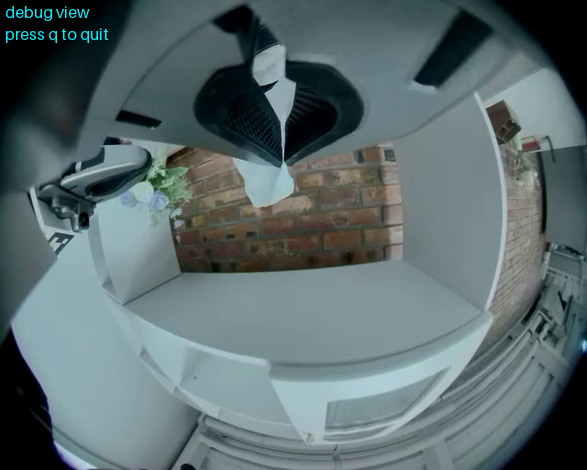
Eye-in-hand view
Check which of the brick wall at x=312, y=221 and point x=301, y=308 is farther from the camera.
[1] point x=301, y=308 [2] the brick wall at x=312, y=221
2
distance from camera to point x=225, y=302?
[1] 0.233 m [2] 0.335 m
1
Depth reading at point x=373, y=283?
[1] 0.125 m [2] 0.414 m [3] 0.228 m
3
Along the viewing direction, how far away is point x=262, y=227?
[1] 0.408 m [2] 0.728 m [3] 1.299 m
1
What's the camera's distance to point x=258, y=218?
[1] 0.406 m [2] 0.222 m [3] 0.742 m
1
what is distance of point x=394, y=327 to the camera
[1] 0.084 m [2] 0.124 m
2
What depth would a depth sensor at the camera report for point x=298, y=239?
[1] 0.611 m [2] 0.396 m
2
